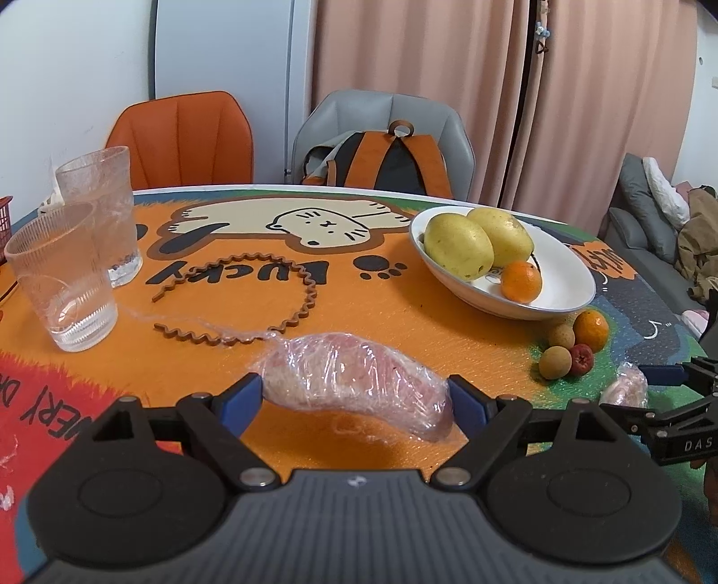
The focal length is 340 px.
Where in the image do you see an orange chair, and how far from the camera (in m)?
(180, 139), 0.841 m

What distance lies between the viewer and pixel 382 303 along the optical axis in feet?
0.942

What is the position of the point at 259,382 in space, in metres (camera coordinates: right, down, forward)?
(-0.041, 0.036, 0.136)

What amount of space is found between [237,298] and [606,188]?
2188 millimetres

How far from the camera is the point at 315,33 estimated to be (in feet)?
3.606

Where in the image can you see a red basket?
[6,220]

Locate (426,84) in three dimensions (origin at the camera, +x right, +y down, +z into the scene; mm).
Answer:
(319, -966, 1259)

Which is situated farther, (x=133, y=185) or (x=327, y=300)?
(x=133, y=185)

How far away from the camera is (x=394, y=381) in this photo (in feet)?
0.454

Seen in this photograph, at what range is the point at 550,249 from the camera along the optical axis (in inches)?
13.78

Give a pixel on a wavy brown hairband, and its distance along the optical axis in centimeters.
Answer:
(251, 297), 27.6 centimeters

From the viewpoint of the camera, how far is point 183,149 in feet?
2.810

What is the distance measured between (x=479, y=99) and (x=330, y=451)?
5.405 ft

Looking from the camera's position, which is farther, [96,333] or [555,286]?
[555,286]

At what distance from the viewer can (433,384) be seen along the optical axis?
0.451 ft

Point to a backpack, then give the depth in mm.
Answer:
(382, 162), 731 mm

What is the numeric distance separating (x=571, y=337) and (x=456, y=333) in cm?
10.2

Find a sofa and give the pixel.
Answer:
[646,225]

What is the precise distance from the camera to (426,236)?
30.0 centimetres

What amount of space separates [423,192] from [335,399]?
2.202 feet

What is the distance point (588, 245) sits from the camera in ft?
1.537

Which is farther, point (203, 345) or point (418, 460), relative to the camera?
point (203, 345)
